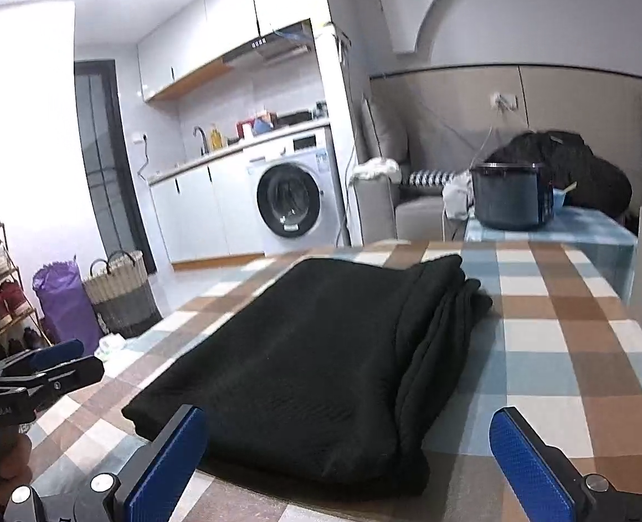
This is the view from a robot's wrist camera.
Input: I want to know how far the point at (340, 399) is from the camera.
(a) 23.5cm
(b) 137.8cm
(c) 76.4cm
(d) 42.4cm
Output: a
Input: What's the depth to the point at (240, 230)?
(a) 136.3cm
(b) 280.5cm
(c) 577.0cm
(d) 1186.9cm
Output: b
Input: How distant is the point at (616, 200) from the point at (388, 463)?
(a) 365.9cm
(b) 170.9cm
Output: b
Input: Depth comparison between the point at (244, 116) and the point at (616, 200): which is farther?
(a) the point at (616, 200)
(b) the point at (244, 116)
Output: b
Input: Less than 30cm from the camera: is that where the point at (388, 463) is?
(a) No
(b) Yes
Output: b
